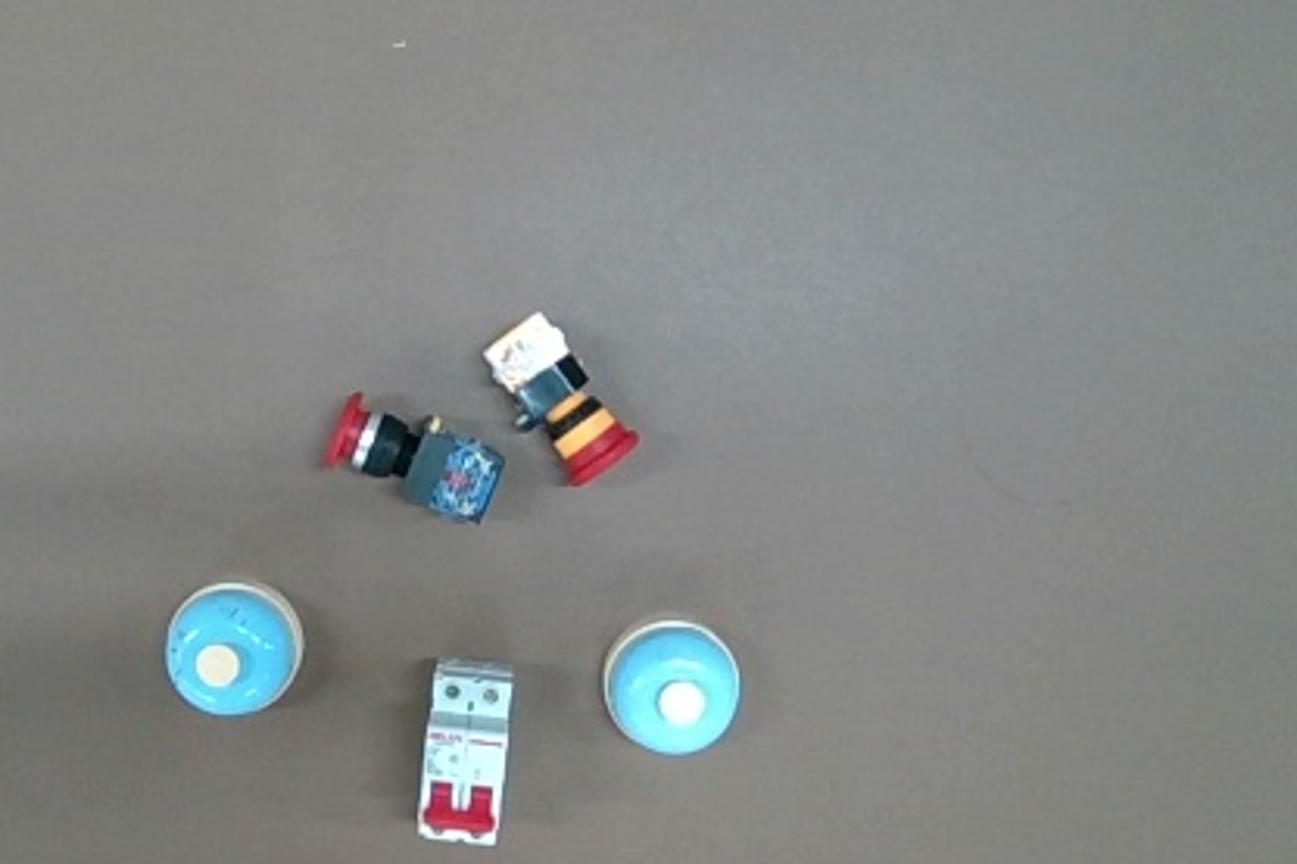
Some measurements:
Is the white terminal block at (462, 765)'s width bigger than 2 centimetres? yes
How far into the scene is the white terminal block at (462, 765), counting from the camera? 52.5 centimetres
